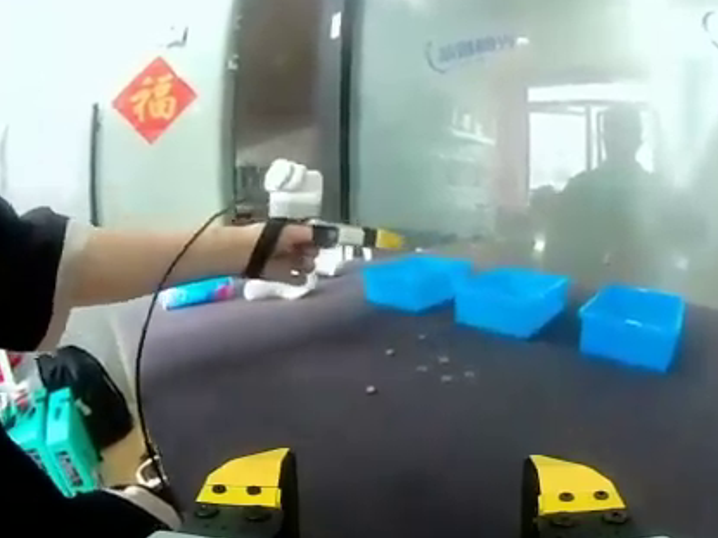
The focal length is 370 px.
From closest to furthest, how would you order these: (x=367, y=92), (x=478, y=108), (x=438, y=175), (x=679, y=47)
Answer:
(x=679, y=47)
(x=478, y=108)
(x=438, y=175)
(x=367, y=92)

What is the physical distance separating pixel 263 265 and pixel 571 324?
0.409 m

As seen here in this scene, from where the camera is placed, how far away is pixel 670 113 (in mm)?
422

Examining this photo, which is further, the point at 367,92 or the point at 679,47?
the point at 367,92

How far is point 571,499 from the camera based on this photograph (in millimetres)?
66

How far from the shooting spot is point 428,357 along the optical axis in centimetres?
37.6

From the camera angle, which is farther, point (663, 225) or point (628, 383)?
point (663, 225)

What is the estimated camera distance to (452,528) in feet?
0.510

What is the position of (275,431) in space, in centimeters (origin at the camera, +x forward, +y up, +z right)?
(25.8, -12.3, -6.7)

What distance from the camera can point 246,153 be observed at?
1669 mm

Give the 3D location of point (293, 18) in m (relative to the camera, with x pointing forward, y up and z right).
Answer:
(1.254, 1.037, -0.316)

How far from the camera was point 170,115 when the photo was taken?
4.919 ft

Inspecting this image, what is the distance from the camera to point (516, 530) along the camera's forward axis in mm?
145

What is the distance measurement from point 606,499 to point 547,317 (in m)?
0.420

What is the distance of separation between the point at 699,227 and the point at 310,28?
137.6 centimetres

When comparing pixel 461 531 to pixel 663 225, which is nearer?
pixel 461 531

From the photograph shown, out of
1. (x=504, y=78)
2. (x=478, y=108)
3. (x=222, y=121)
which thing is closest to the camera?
(x=504, y=78)

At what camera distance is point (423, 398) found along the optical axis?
0.296 metres

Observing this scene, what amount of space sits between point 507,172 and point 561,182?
4.70 inches

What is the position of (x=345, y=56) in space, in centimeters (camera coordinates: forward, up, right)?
(95.6, 62.7, -6.2)

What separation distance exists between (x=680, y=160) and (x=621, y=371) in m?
0.433

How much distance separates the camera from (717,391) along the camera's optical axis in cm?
20.9

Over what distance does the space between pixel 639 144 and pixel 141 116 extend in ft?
6.132
